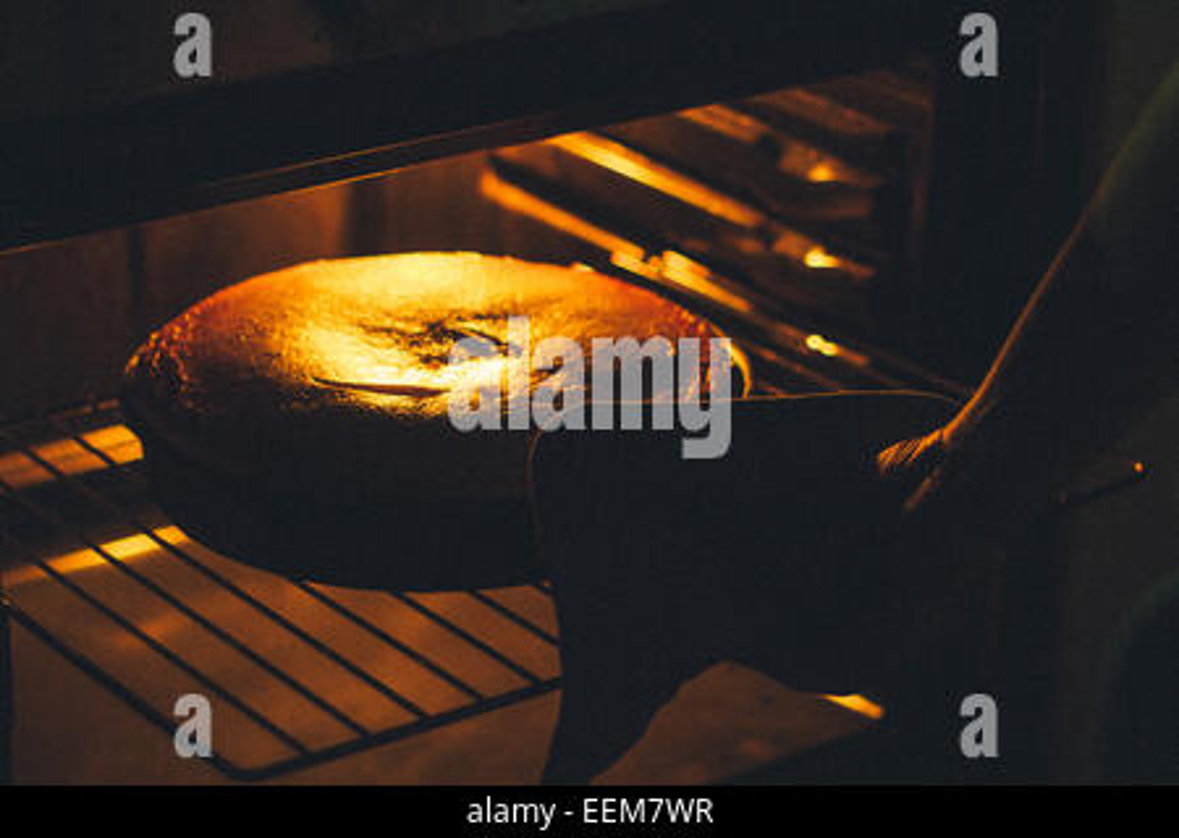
Is the distance from the camera to the oven mitt at (716,561) smaller than the distance from the camera to the surface at (1159,640)?
Yes.
How much distance separates the camera from the round cake at (370,412)?
I'd estimate 115.3 centimeters.
Could you estimate how far the surface at (1148,648) is from the camera?
Maybe 116.8 centimeters.
From where the camera is, is the surface at (889,603) the more distant one compared to the surface at (77,603)?
No.
Not the pixel distance, the real one: how far is the oven mitt at (716,561) from the round cake at (370,412)?
Best guess: 21.0 centimeters.
From the surface at (1148,648), how far is the surface at (77,603)?
It comes to 55.0 centimeters.
